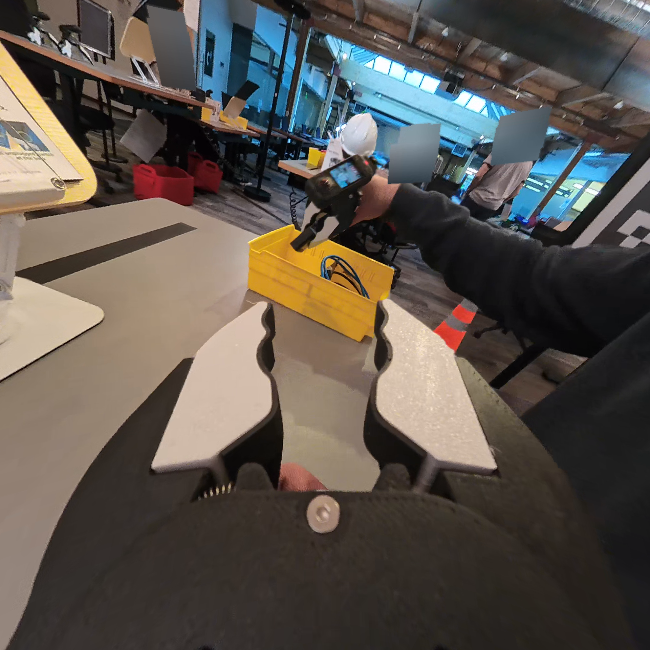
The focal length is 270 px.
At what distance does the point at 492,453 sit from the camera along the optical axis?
0.205 feet

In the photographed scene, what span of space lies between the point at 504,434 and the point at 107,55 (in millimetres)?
3833

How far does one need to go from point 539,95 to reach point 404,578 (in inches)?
299.21

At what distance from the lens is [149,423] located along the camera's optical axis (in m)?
0.070

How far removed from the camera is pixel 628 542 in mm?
191

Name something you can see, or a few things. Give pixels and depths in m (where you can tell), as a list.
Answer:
- yellow-edged board (31, 141): 0.302 m
- orange cone (457, 323): 1.421 m
- blue cord (344, 266)
- grey table (141, 316): 0.424 m
- yellow bin (299, 281): 0.521 m

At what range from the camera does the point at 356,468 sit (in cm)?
33.9

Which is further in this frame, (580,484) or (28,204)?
(28,204)

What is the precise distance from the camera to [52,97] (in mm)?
2022

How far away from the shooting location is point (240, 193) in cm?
369.1

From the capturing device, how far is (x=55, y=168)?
1.028ft

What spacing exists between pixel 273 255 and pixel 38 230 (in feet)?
1.453

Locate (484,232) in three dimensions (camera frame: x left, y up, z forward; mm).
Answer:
(-253, 147, 434)

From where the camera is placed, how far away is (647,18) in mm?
2392

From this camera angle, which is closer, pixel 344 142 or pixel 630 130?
pixel 344 142

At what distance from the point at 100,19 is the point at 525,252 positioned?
369.4 cm

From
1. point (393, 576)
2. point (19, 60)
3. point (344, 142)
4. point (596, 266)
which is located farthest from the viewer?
point (19, 60)

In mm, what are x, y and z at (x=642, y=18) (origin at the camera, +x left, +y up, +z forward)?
(-2788, 2693, 2395)
